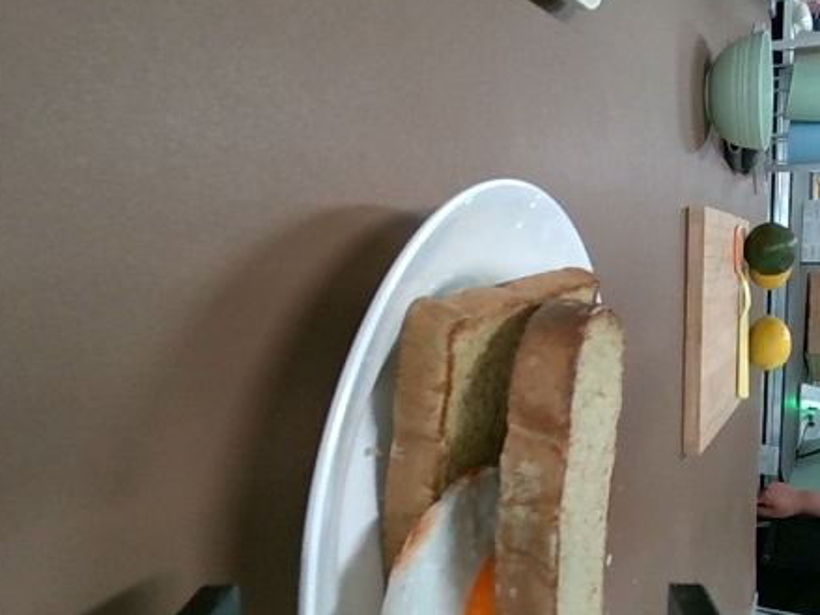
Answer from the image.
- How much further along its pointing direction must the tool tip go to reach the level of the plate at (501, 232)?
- 9.8 centimeters
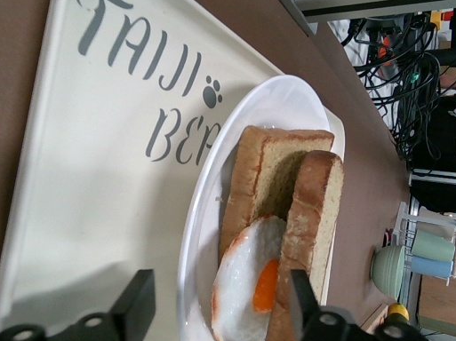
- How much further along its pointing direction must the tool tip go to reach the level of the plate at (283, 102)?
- 8.3 centimeters
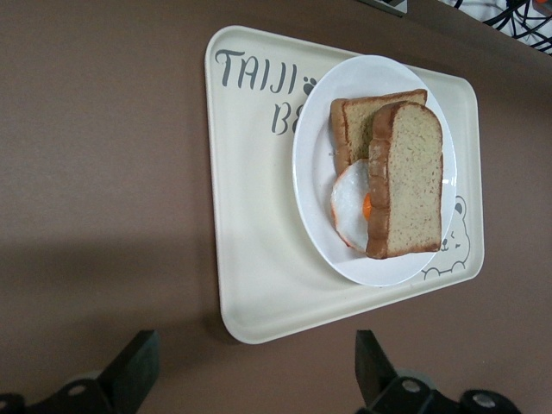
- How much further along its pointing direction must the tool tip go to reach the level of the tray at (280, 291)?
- 13.7 centimeters
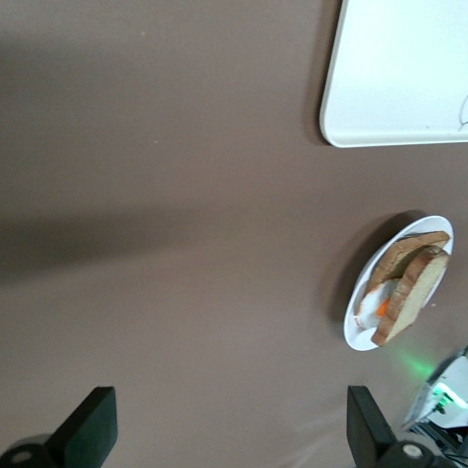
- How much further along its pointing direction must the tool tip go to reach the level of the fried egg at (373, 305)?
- 36.9 centimeters
